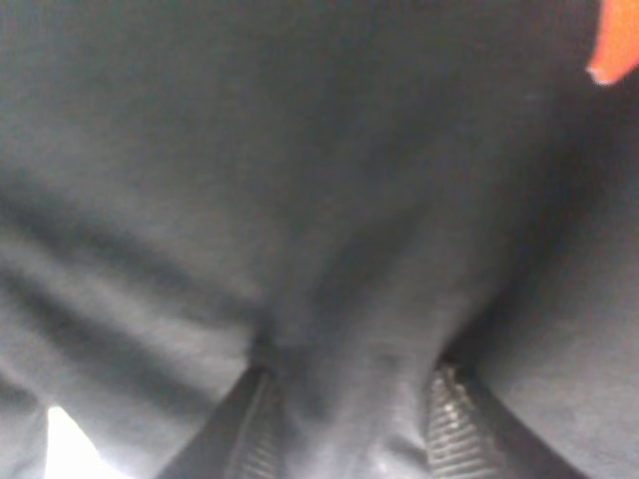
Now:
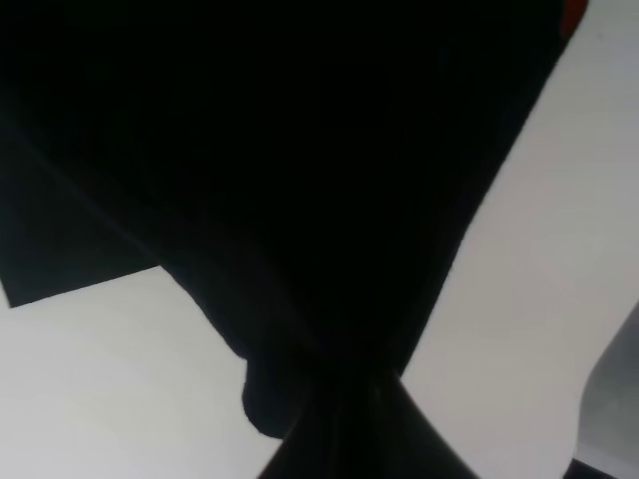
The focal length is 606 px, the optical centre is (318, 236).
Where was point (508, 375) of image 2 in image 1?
out of view
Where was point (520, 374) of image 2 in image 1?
out of view
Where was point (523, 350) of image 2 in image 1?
out of view
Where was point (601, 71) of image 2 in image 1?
out of view
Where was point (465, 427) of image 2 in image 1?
out of view
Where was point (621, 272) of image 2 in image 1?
out of view
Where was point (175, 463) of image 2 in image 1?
out of view
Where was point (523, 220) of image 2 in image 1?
out of view
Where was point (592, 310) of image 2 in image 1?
out of view
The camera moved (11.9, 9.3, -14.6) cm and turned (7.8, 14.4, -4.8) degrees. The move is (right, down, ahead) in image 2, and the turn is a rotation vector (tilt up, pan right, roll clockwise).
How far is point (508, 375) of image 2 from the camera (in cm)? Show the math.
In image 1: out of view, so can't triangulate
Depth by eye ≈ 32.1 cm
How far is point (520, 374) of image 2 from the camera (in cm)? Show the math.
In image 1: out of view, so can't triangulate
Depth by eye ≈ 32.2 cm
